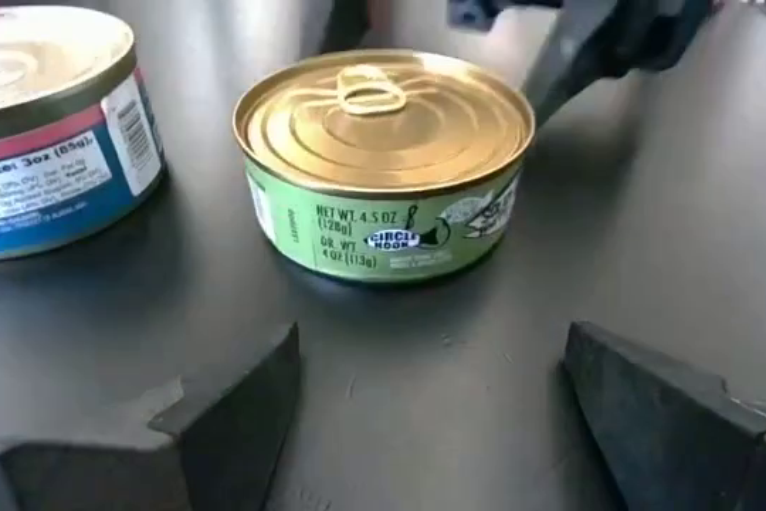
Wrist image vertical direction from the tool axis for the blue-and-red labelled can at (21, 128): Up.
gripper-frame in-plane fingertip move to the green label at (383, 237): Left 1.3 cm / up 2.1 cm.
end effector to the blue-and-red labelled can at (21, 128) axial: 2.5 cm.
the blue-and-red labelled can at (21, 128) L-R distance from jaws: Left 10.6 cm.
